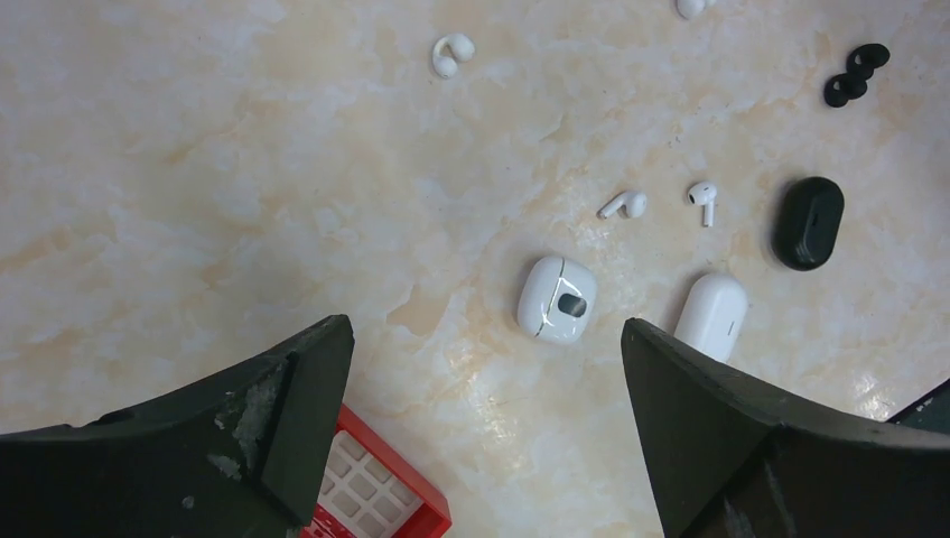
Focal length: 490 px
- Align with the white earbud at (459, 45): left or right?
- Left, as far as I can tell.
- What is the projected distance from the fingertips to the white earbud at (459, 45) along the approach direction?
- Still 215 millimeters.
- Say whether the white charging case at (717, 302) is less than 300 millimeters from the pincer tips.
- yes
